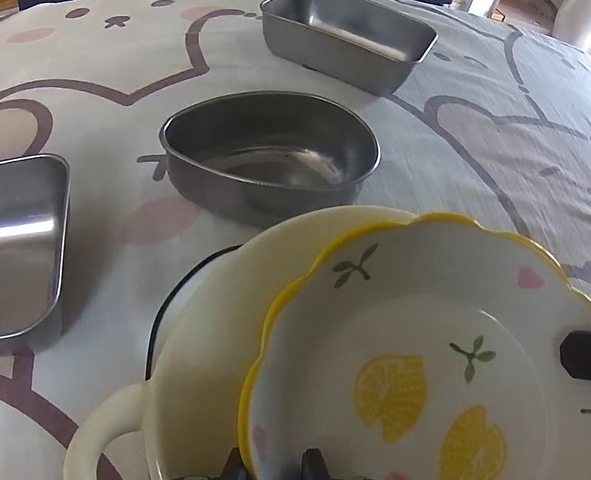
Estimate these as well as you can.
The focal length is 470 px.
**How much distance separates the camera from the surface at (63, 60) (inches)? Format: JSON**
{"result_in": 14.0}

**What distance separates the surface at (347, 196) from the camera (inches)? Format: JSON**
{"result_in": 9.9}

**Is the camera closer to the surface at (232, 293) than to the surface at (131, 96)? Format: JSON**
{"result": true}

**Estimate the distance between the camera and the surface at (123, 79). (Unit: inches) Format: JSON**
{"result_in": 13.5}

